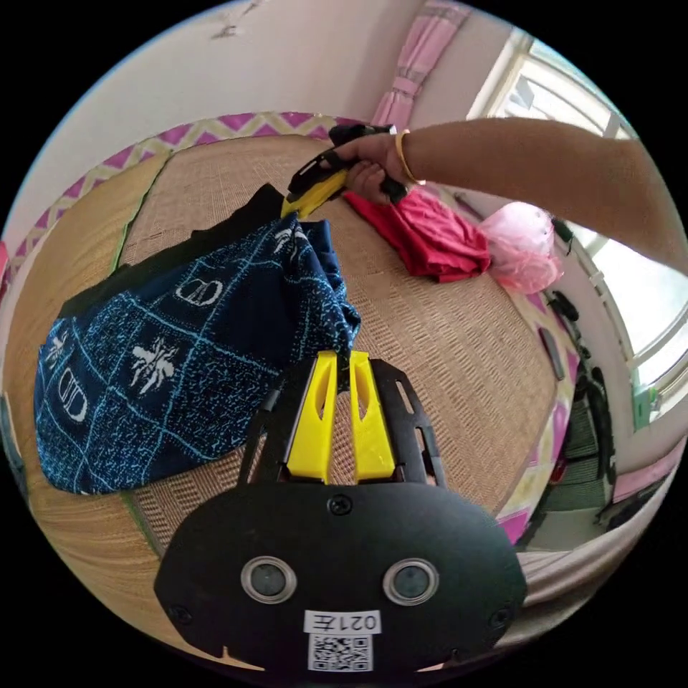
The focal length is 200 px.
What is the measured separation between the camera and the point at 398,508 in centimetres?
4.4

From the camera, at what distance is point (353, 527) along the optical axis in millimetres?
40

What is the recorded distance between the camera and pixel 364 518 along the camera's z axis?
0.042 m
